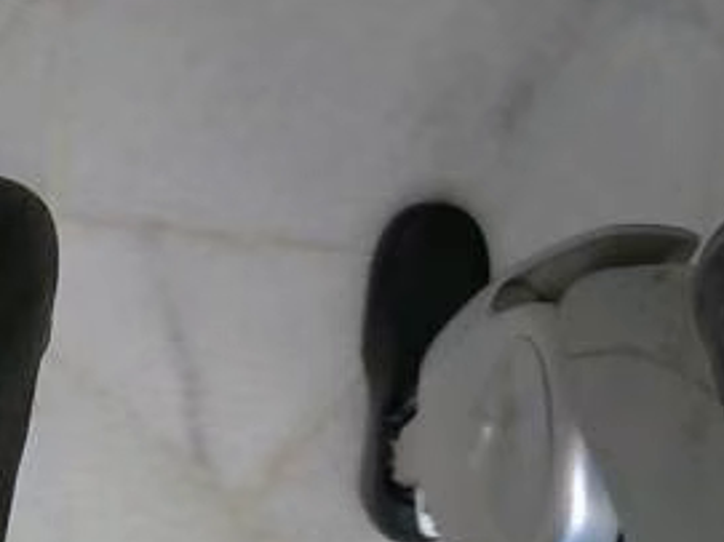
The depth of point (199,508) is 25.3 inches.
The distance between the camera and point (452,343) comes out to 15.7 inches.
The distance separating point (436,279) and point (279,521) is roughly 6.8 inches.
